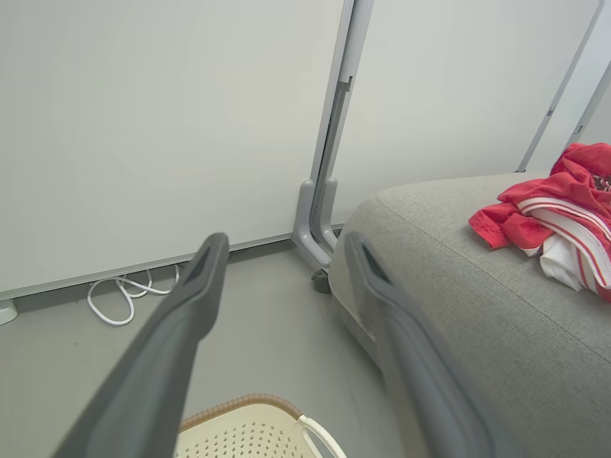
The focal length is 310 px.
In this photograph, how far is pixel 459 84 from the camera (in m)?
0.90

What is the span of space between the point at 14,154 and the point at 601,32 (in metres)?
1.73

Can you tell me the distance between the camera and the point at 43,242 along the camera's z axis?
54.2 centimetres

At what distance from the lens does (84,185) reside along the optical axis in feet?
1.74

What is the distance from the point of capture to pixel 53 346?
0.56 meters

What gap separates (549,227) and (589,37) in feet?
4.06

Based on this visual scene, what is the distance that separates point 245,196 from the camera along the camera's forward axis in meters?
0.73

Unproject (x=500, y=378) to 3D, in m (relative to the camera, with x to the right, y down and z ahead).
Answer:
(0.228, 0.175, 0.364)

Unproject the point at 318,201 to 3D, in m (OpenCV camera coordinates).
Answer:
(0.040, -0.077, 0.885)

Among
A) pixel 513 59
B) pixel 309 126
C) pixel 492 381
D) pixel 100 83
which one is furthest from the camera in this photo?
pixel 513 59

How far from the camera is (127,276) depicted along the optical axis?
0.73 m

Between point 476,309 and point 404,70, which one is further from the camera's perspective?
point 404,70

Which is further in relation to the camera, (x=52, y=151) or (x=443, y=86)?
(x=443, y=86)

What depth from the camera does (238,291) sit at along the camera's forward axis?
0.76 m

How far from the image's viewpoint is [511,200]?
0.43 m

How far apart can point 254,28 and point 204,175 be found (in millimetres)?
299

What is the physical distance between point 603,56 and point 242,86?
1.33 m

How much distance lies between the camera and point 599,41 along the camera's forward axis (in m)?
1.06

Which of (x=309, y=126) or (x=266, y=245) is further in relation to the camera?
(x=266, y=245)

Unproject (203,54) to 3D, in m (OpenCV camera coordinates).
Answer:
(-0.177, -0.308, 0.526)

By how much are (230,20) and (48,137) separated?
0.36 m

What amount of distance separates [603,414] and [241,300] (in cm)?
62.3

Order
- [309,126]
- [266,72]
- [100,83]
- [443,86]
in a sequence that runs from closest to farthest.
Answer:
[100,83] < [266,72] < [309,126] < [443,86]
